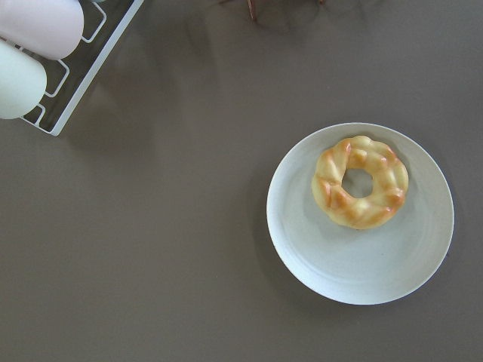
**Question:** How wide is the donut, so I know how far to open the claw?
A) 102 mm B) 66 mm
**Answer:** A

